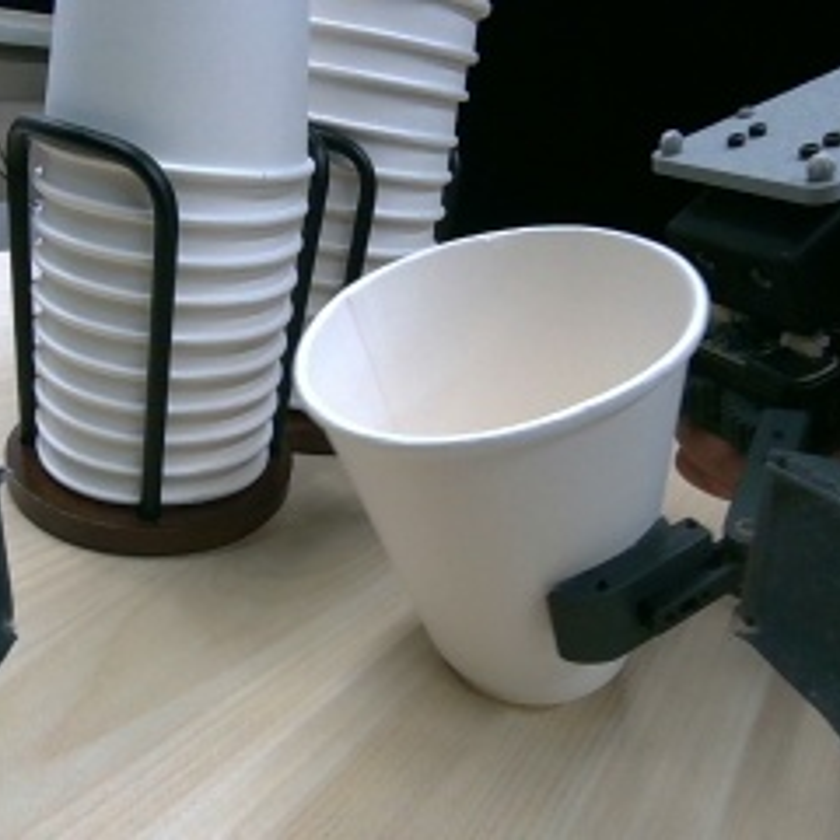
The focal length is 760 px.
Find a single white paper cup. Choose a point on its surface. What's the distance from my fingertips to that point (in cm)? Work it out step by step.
Where the fingertips would meet: pixel (379, 471), depth: about 11.4 cm
Single white paper cup: pixel (502, 449), depth: about 15.1 cm
Forward = object depth - fingertip depth = 15.1 - 11.4 = 3.7 cm
Right of the fingertips: about 2.8 cm
Down from the fingertips: about -0.2 cm
Distance = sqrt(forward^2 + right^2 + down^2) = sqrt(3.7^2 + 2.8^2 + (-0.2)^2) = 4.6 cm
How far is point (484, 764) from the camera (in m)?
0.20
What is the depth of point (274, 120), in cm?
21.5
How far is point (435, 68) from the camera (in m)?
0.28
